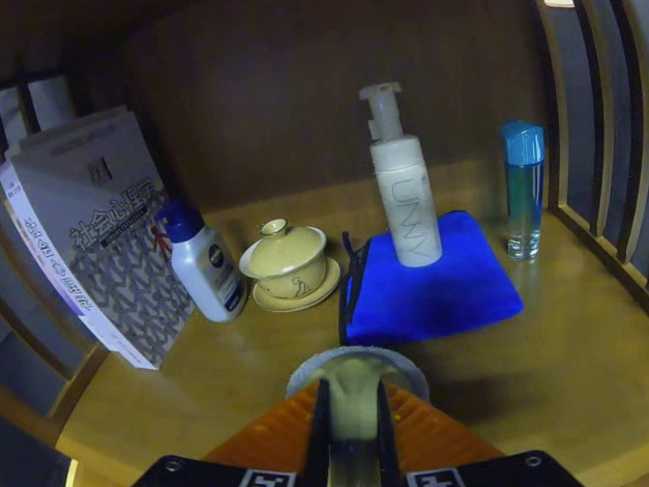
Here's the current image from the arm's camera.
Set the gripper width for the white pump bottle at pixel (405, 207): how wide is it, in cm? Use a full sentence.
From the image, the width of the white pump bottle at pixel (405, 207) is estimated at 4.3 cm.
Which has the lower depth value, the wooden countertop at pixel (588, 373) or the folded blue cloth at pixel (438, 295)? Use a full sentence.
From the camera's viewpoint, the closer of the wooden countertop at pixel (588, 373) and the folded blue cloth at pixel (438, 295) is the wooden countertop.
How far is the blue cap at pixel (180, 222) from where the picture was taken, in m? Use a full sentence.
The blue cap at pixel (180, 222) lies at roughly 0.265 m from the camera.
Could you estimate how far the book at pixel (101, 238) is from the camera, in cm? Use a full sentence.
Along the camera's viewing axis, the book at pixel (101, 238) is 23.4 cm out.
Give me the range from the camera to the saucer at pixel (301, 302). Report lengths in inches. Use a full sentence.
Looking through the camera, the saucer at pixel (301, 302) is about 11.7 in away.
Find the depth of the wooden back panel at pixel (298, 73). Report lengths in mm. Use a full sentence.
The wooden back panel at pixel (298, 73) lies at roughly 295 mm from the camera.
